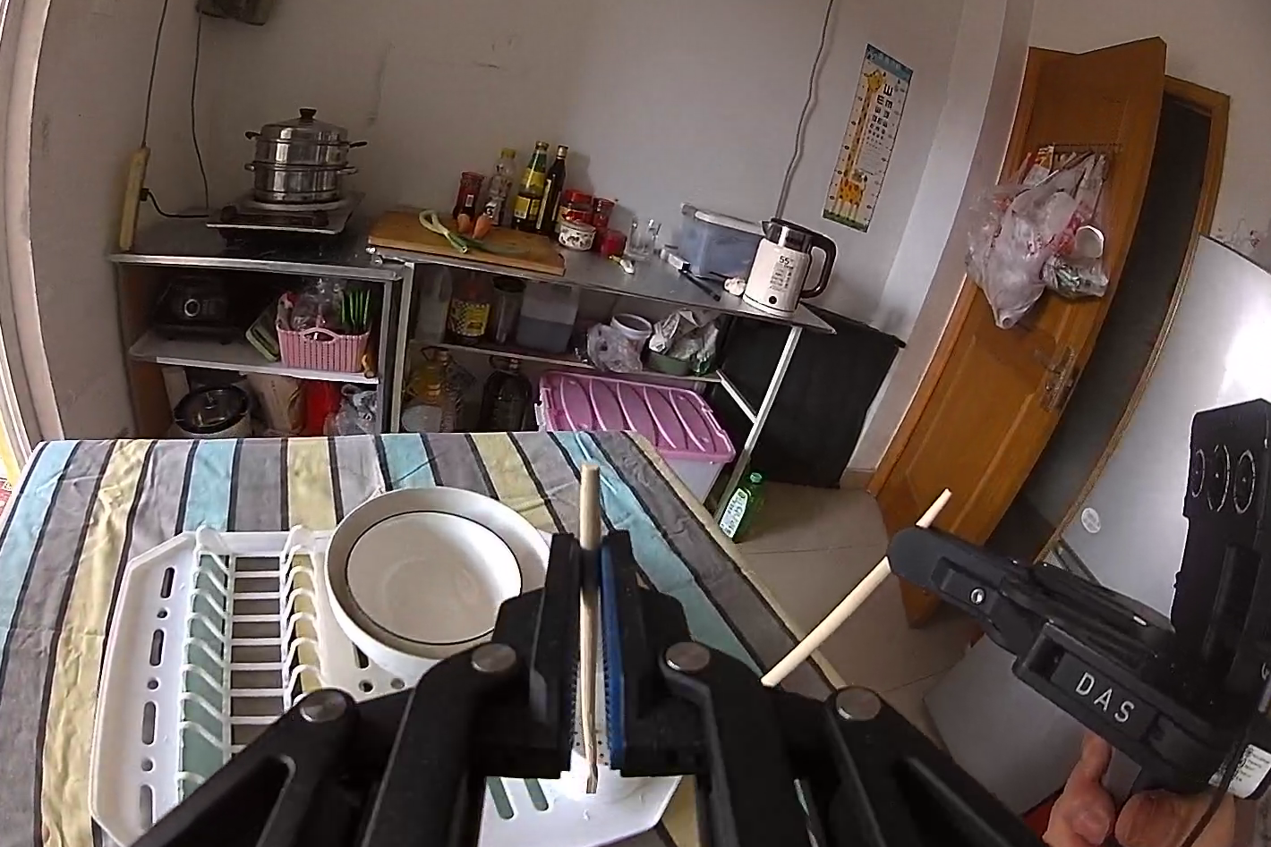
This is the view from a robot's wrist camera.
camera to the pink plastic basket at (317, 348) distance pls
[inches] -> 44.7
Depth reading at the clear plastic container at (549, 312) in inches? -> 61.4
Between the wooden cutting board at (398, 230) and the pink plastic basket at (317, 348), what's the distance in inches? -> 12.8
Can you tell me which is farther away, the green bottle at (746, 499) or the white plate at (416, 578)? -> green bottle
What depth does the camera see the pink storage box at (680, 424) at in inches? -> 61.6
